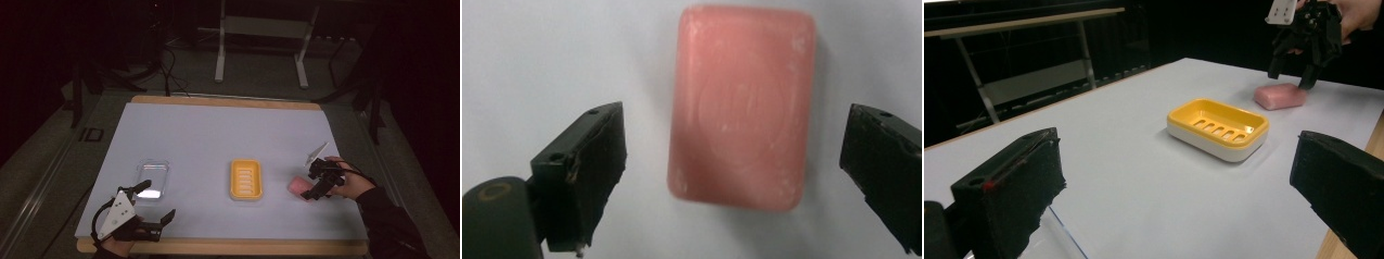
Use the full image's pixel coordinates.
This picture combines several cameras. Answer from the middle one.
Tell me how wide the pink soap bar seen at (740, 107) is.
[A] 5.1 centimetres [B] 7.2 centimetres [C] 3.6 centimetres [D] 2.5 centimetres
[A] 5.1 centimetres

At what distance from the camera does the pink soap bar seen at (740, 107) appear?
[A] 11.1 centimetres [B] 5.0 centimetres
[A] 11.1 centimetres

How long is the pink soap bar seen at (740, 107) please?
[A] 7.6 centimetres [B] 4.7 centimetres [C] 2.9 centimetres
[A] 7.6 centimetres

